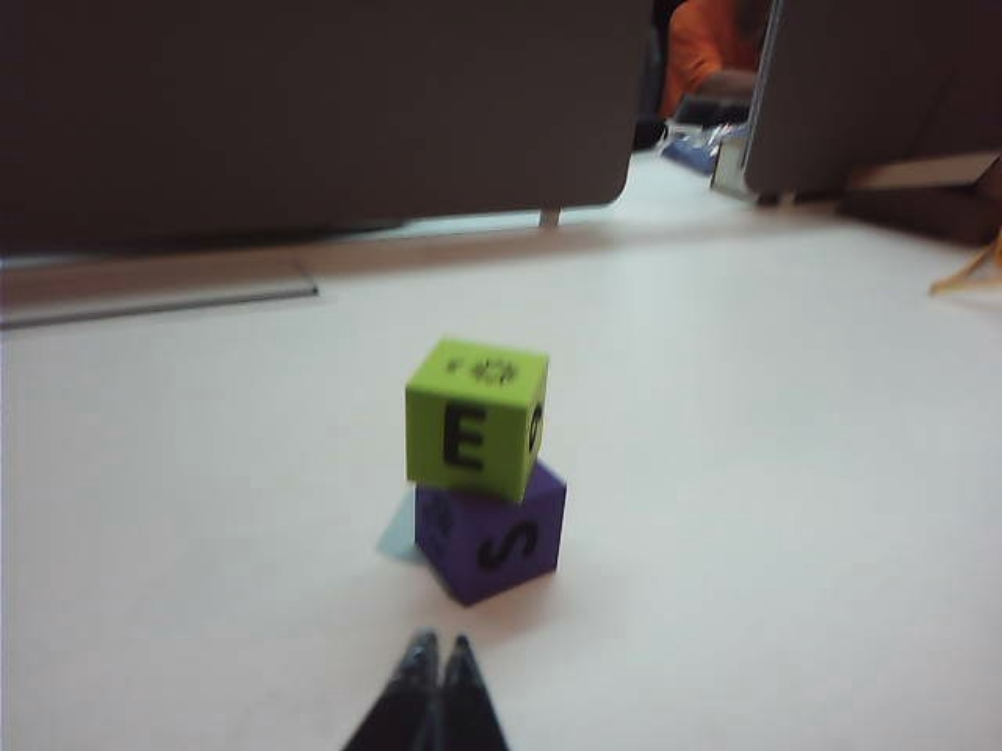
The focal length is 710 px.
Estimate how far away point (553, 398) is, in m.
0.49
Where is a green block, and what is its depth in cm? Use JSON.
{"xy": [475, 420], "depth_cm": 28.5}
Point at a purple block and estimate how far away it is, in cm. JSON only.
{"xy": [490, 535], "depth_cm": 29.9}
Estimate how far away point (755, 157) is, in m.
0.98
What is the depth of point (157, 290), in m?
0.60
